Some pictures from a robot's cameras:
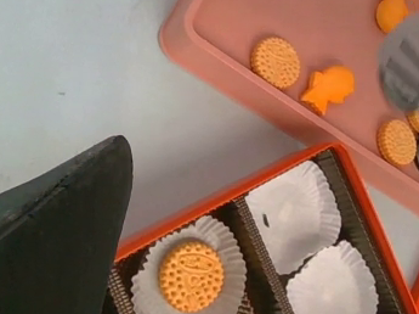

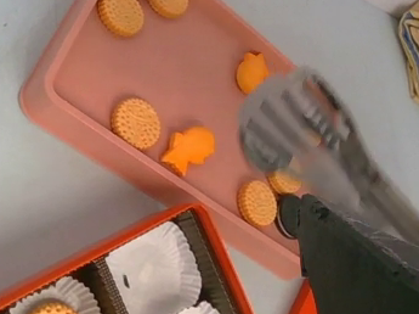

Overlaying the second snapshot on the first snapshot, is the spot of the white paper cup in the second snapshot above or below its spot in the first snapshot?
below
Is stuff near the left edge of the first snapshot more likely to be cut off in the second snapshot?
yes
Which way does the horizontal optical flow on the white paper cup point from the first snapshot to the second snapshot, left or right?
left
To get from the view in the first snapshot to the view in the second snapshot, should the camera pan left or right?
right
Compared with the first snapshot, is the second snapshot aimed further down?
no
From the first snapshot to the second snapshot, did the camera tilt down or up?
up
